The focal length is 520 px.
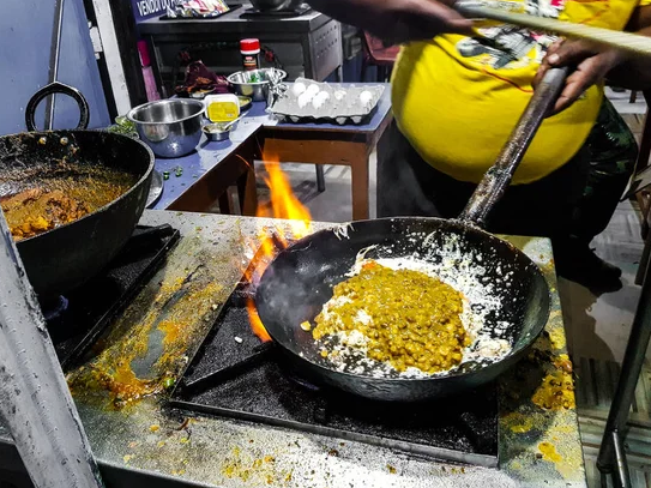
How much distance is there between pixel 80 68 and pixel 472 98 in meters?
2.66

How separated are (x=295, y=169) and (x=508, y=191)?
116 inches

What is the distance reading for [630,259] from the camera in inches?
118

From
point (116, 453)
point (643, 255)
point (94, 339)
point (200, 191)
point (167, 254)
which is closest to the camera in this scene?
point (116, 453)

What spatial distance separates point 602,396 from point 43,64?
3246mm

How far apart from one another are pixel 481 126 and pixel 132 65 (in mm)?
2951

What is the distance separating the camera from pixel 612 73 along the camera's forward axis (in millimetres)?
1466

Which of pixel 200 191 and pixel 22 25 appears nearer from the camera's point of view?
pixel 200 191

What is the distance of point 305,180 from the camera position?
4.35 meters

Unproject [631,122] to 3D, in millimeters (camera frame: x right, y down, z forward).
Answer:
(2759, -1093, 4690)

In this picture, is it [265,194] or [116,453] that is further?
[265,194]

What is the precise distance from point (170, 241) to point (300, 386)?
1.97ft

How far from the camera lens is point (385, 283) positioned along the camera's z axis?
1.05 m

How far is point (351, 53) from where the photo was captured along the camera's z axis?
16.3 feet

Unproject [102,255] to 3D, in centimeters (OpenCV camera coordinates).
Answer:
(-41, 2, 95)

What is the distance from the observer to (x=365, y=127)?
2.65 metres

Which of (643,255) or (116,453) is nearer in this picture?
(116,453)

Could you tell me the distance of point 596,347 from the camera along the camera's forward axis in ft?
7.78

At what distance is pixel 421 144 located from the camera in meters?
1.62

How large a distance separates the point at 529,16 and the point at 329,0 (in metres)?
0.53

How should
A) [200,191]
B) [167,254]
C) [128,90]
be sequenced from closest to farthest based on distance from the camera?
[167,254] → [200,191] → [128,90]

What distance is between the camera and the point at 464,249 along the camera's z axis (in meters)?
1.13

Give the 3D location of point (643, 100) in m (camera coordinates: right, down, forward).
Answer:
(3.23, -1.46, 5.28)
